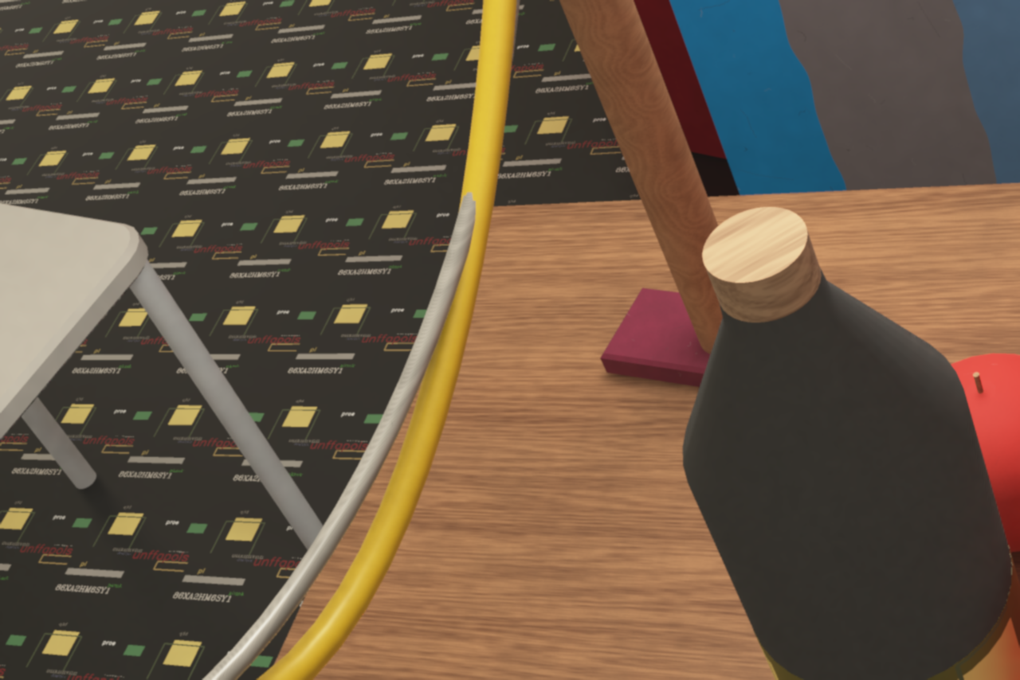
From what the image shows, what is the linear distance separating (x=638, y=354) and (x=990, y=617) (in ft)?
1.222

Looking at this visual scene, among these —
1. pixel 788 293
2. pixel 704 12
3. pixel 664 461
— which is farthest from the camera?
pixel 704 12

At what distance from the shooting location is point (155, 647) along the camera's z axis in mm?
2036

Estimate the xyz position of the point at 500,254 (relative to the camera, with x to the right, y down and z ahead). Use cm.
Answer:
(-0.6, -4.8, 106.9)

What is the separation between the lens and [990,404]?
767mm

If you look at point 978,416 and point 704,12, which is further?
point 704,12

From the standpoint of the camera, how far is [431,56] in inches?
104.60

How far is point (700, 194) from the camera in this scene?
868 mm

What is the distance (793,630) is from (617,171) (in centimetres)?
176.6

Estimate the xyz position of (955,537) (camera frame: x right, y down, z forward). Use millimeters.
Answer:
(133, 59, 566)

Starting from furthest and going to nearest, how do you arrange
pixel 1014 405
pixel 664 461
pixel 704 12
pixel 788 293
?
1. pixel 704 12
2. pixel 664 461
3. pixel 1014 405
4. pixel 788 293

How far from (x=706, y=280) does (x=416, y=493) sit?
0.226m

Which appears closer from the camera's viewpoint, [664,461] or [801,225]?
[801,225]

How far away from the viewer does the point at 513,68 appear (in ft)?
8.415

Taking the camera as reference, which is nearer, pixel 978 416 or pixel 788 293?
pixel 788 293

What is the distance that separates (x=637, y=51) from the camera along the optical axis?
80.9 cm

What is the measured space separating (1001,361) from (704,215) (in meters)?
0.159

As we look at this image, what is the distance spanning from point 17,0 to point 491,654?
2605 mm

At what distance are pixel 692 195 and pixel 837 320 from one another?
0.332m

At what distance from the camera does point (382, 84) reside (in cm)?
265.2

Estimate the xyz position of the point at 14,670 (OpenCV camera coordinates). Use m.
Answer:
(-0.544, 0.364, 2.088)

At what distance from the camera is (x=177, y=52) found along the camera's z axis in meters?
2.914

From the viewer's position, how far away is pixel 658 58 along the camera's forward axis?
220.4 cm
